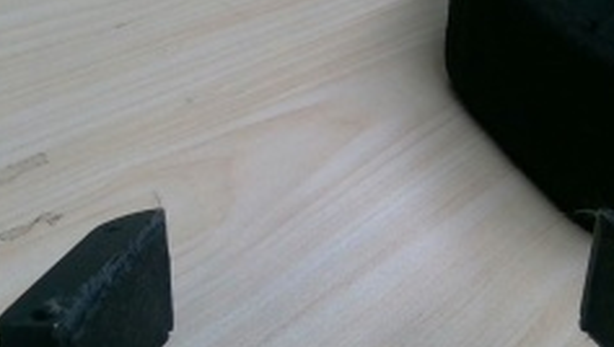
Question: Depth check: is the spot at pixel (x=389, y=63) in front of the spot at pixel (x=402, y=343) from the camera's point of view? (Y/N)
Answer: N

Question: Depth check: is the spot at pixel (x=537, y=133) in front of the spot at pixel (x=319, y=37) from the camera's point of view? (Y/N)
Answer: Y

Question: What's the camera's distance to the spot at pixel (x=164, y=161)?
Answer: approx. 7.9 in

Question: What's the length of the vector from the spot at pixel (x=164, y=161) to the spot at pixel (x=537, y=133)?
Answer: approx. 5.2 in

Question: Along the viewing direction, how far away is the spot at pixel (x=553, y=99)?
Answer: approx. 7.4 in

